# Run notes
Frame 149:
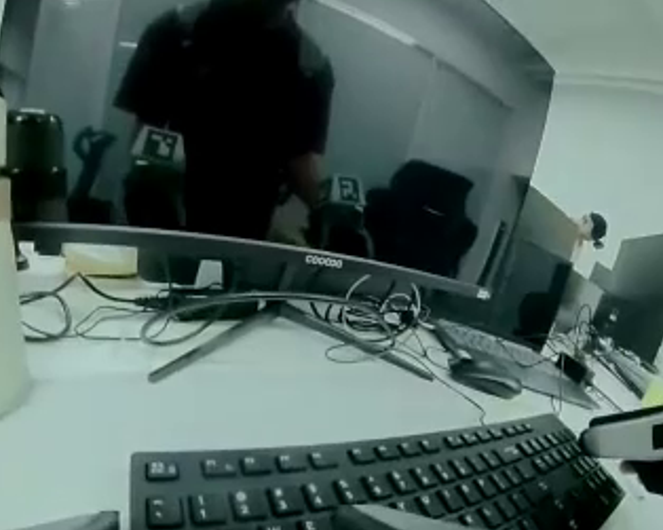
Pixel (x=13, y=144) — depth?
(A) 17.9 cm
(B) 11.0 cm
(A)
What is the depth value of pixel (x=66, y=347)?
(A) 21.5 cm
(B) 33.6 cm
(A)
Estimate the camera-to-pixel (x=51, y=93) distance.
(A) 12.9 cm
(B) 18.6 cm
(B)
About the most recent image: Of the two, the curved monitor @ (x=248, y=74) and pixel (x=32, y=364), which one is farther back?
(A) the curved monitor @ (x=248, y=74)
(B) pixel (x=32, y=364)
(A)
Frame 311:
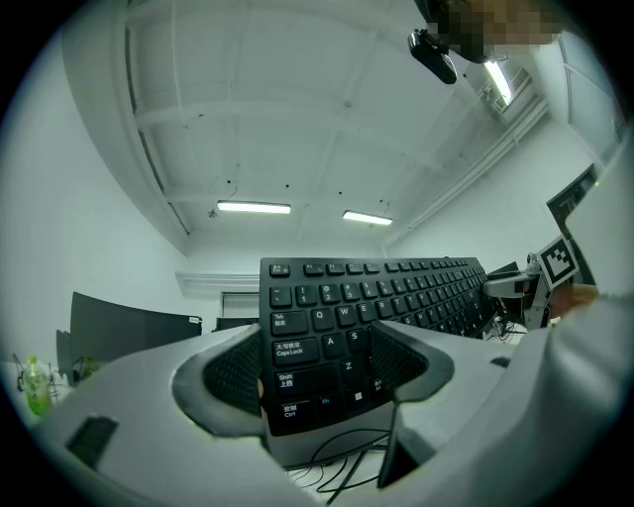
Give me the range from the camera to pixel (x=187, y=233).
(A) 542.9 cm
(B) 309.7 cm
(B)
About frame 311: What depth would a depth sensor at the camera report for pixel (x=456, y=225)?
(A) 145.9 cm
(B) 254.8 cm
(B)
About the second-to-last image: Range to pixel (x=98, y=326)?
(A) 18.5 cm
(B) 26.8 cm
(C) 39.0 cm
(B)
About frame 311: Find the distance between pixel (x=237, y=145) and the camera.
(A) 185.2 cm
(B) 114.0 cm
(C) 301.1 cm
(A)
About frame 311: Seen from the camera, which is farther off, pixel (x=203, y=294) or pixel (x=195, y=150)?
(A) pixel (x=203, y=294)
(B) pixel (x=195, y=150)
(A)
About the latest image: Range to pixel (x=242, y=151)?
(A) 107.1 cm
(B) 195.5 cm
(B)
